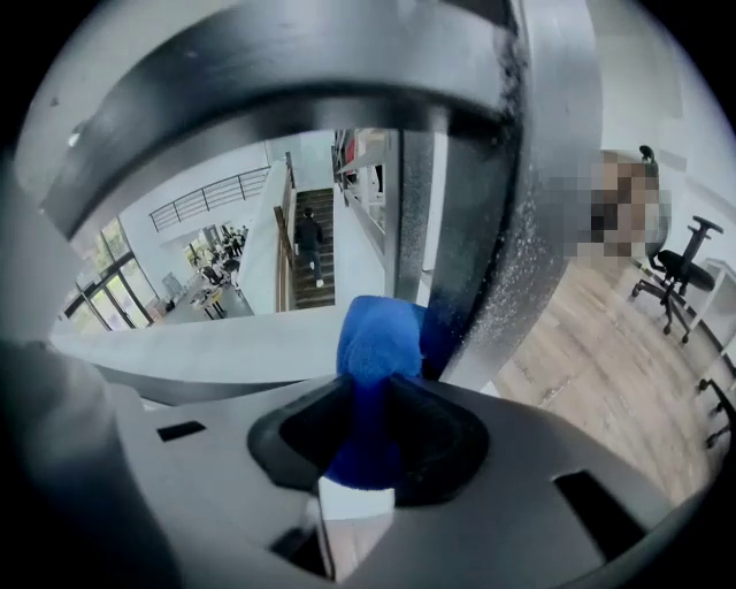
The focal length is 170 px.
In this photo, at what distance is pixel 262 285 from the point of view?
261.6 centimetres

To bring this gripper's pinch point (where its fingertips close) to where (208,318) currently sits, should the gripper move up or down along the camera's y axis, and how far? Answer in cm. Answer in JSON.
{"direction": "down", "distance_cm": 88.3}

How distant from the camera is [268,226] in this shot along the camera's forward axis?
305.6cm

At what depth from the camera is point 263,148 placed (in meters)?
4.560

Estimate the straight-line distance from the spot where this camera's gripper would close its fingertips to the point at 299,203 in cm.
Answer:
577.4

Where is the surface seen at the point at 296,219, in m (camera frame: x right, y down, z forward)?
(-2.104, -1.965, 4.562)

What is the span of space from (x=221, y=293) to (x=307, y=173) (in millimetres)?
5401

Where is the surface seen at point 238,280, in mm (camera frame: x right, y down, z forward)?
(-1806, -106, 2061)

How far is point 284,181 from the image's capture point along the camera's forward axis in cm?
408.5

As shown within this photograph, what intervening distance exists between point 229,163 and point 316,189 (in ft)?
11.006

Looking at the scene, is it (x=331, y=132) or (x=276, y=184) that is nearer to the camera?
(x=276, y=184)

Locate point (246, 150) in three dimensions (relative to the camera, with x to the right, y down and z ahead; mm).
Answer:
(-4154, -4654, 4191)

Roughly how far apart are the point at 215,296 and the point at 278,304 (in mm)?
2686

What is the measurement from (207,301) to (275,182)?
3.616 m

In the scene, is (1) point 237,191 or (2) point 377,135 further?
(1) point 237,191

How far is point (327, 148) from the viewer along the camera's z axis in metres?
5.645

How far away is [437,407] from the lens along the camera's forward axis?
0.283 feet

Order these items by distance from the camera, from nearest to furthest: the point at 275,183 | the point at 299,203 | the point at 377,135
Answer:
the point at 377,135, the point at 275,183, the point at 299,203

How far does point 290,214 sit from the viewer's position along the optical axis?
14.380 ft

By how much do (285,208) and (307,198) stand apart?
3.686 ft

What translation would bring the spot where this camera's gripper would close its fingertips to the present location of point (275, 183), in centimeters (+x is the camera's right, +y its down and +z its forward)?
(-225.5, -255.9, 339.6)

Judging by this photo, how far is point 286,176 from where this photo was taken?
4296 millimetres

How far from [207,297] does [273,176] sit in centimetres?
363.7

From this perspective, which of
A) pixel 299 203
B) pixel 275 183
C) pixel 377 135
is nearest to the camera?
pixel 377 135

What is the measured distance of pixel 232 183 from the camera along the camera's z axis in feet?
14.365
